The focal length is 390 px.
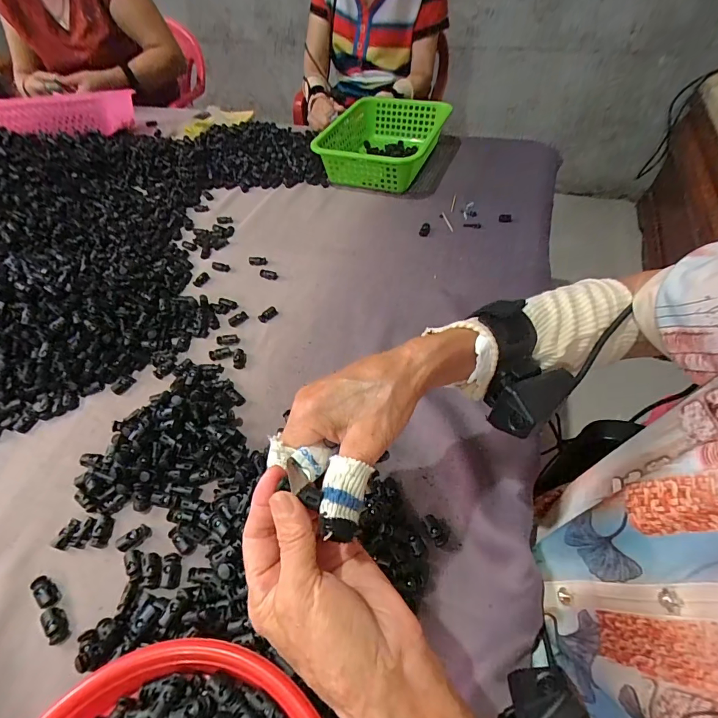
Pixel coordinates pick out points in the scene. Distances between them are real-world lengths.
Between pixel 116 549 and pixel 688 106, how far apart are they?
79.44 inches

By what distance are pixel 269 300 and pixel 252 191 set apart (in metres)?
0.36

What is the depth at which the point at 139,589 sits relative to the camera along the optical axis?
34.1 centimetres

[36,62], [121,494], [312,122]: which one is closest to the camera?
[121,494]

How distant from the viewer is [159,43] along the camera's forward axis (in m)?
1.14

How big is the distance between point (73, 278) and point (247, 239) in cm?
26.9

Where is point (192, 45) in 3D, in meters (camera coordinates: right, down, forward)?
(-0.540, -1.019, 1.256)

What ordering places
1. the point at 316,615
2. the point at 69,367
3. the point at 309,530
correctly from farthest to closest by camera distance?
the point at 69,367 > the point at 309,530 > the point at 316,615

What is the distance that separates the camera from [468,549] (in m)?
0.35

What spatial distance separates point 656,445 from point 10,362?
0.68 meters

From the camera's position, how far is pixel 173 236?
2.280 ft

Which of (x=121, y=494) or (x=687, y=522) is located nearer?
(x=687, y=522)

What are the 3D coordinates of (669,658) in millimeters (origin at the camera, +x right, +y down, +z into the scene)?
(173, 167, 216)

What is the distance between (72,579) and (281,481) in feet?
0.94

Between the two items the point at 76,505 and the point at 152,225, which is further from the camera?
the point at 152,225

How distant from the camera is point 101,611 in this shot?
0.33 m

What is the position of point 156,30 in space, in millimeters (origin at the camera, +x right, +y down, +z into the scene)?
(-580, -940, 1105)

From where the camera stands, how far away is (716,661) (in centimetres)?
19.3

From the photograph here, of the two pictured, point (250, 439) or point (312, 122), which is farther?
point (312, 122)

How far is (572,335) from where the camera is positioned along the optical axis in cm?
28.7

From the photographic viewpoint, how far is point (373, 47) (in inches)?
40.64

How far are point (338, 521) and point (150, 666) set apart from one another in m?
0.22

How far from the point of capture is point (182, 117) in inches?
38.76
